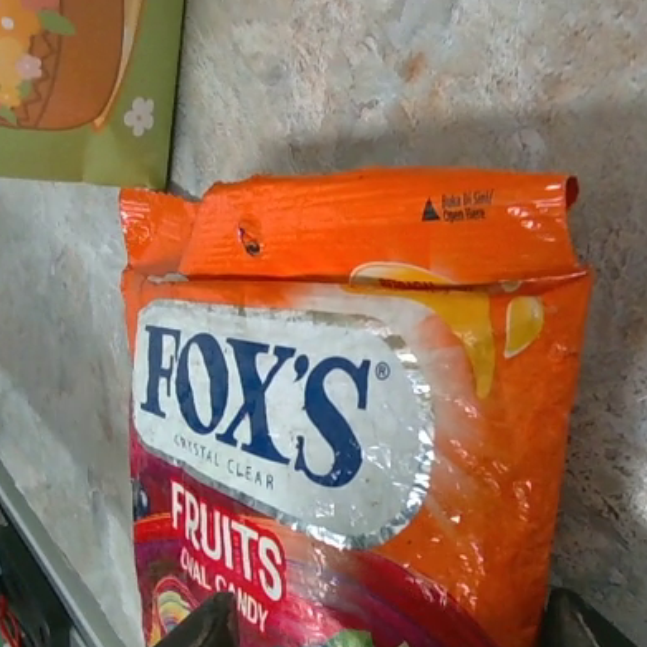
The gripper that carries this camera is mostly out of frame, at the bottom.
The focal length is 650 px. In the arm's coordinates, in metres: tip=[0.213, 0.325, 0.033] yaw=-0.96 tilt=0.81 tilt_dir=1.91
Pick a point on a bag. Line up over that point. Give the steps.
Bag: at (356, 341)
Going straight down, the gripper lands at: (392, 624)
Offset right in the picture ~ -0.010 m
Offset up in the picture ~ 0.040 m
Picture right, in the arm's axes = (cos(yaw), sin(yaw)) = (cos(-0.96), sin(-0.96)) = (0.574, -0.819)
Picture up, in the arm's axes = (-sin(yaw), cos(yaw)) = (0.819, 0.574)
Move = offset right * picture right + offset up * picture up = -0.010 * (0.574, -0.819) + 0.040 * (0.819, 0.574) = (0.027, 0.031) m
Target = tip + move = (0.213, 0.325) + (0.027, 0.031) = (0.240, 0.356) m
Length of the move = sqrt(0.027**2 + 0.031**2) = 0.041 m
Lined up before moving (within 0.02 m)? 0.041 >= 0.02, so no
